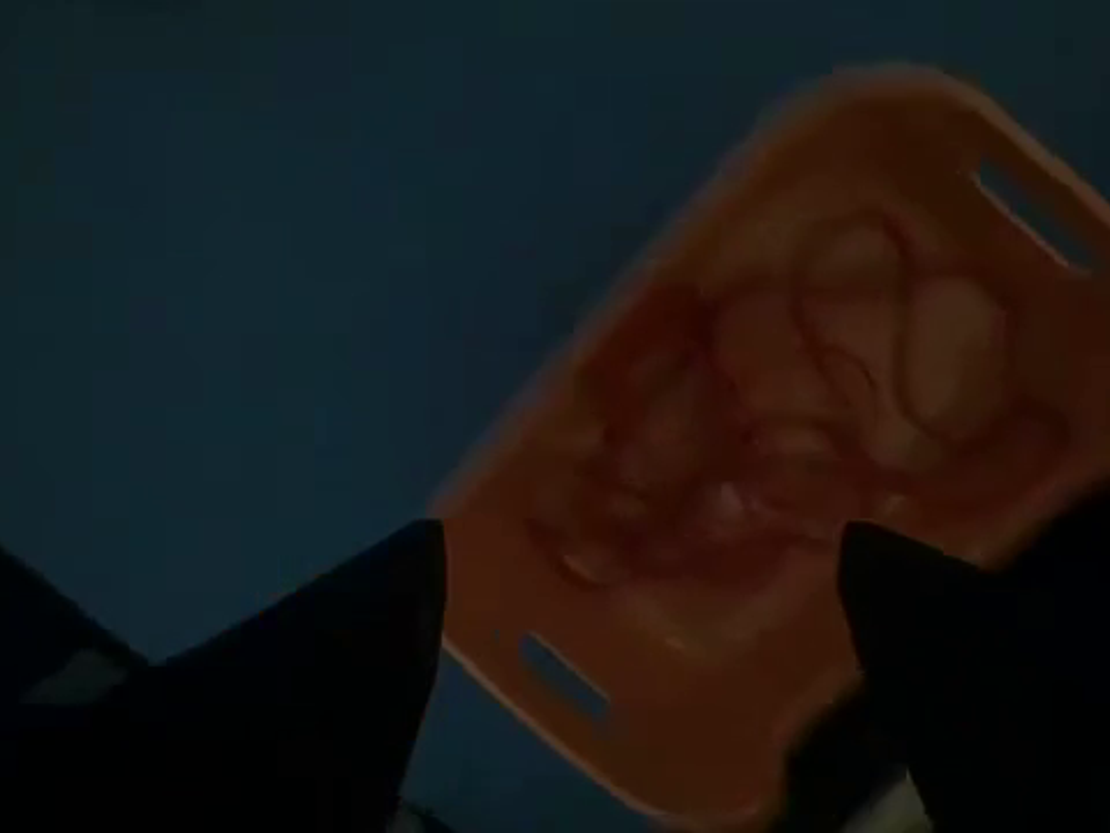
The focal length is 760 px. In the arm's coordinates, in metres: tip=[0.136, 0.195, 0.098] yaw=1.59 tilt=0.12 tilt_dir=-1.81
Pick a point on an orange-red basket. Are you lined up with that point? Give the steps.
Orange-red basket: pixel (1037, 440)
Spot straight below the gripper: (663, 378)
Offset right in the image ≈ 0.087 m
Offset up in the image ≈ -0.007 m
Image right, in the arm's axes = (cos(yaw), sin(yaw)) = (cos(1.59), sin(1.59)) = (-0.019, 1.000)
Image up, in the arm's axes = (-sin(yaw), cos(yaw)) = (-1.000, -0.019)
Move = offset right × image right + offset up × image up = 0.087 × (-0.019, 1.000) + (-0.007) × (-1.000, -0.019) = (0.005, 0.087) m
Target = tip + move = (0.136, 0.195) + (0.005, 0.087) = (0.141, 0.282) m
Length of the move = √(0.005² + 0.087²) = 0.087 m
Lined up (within 0.02 m)? 0.087 ≥ 0.02, so no
